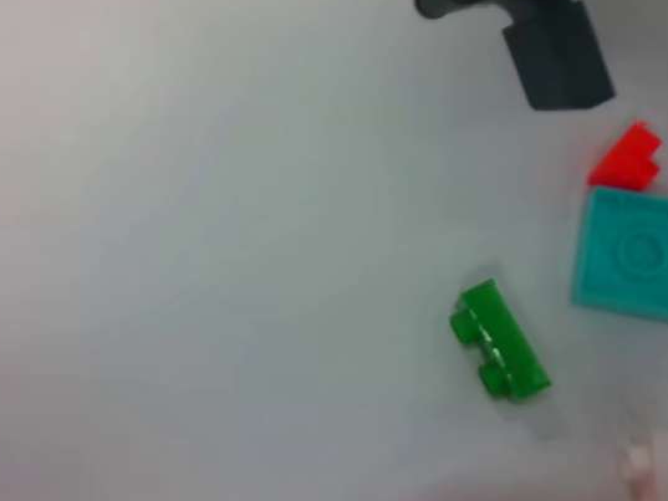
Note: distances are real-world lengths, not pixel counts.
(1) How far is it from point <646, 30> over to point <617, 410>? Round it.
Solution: 11 centimetres
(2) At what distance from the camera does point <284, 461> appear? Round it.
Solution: 20 centimetres
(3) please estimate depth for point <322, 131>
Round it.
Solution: 23 centimetres
